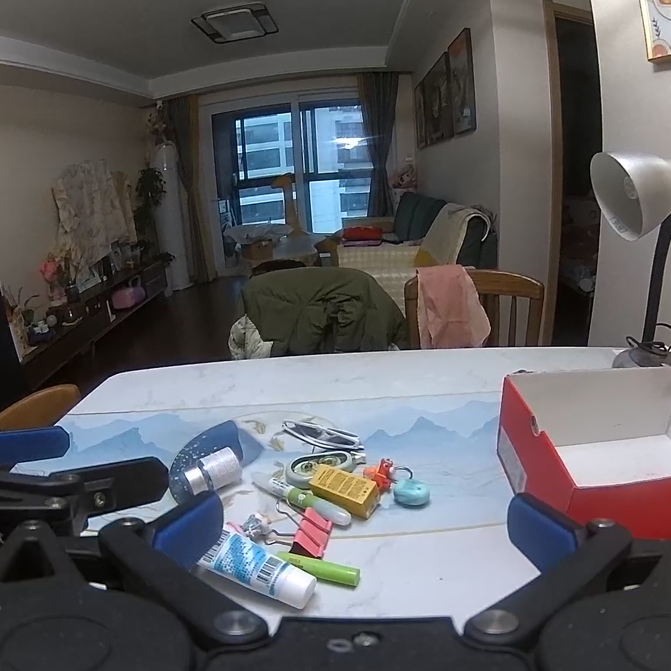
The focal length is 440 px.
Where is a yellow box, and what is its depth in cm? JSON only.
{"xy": [344, 492], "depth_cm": 46.4}
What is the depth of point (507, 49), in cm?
169.0
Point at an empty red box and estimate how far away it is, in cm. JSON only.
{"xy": [633, 456], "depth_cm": 51.9}
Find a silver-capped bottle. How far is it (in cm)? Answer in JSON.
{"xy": [215, 467], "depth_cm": 50.1}
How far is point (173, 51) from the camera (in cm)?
290.7
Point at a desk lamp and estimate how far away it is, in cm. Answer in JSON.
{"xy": [641, 226], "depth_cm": 52.4}
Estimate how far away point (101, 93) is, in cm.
289.1
